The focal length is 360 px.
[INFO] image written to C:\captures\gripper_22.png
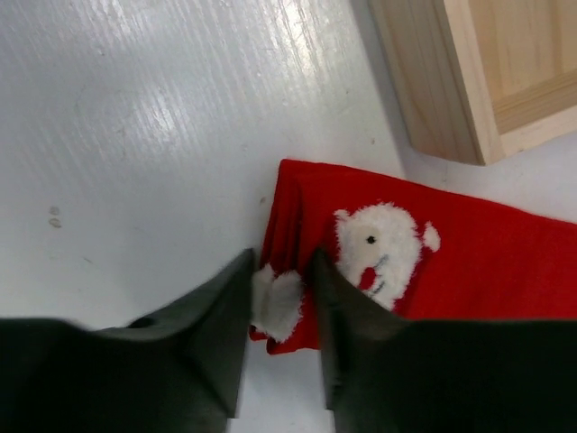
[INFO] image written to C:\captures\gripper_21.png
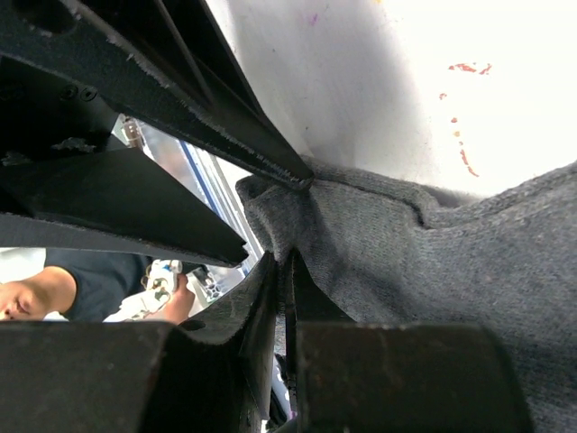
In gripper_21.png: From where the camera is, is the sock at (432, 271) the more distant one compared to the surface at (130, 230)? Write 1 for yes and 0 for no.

0

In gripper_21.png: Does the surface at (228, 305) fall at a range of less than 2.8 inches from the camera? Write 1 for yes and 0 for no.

0

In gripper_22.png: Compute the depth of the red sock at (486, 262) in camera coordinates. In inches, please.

5.9 inches

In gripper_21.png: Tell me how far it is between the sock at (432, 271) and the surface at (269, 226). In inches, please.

2.5 inches

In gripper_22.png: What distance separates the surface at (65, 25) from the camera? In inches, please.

4.9 inches

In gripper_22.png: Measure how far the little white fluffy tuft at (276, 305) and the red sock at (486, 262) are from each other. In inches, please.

3.6 inches

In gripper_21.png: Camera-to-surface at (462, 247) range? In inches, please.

3.0 inches

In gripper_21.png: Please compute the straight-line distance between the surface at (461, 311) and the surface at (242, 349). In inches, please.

2.1 inches

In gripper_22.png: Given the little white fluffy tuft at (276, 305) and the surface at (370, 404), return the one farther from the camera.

The little white fluffy tuft at (276, 305)

